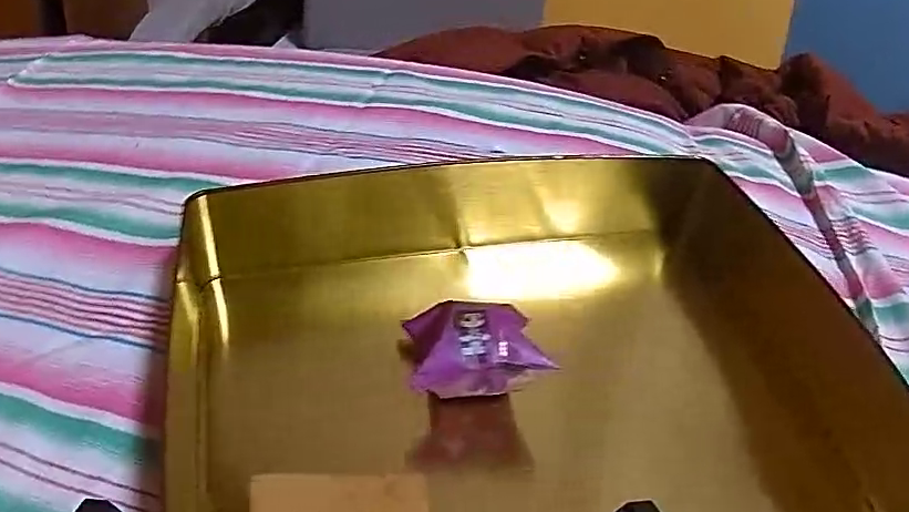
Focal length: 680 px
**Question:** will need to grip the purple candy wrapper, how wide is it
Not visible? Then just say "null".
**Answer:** 0.047 m or so.

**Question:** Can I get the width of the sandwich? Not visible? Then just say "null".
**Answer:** null

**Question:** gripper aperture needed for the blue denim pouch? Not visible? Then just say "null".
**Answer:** null

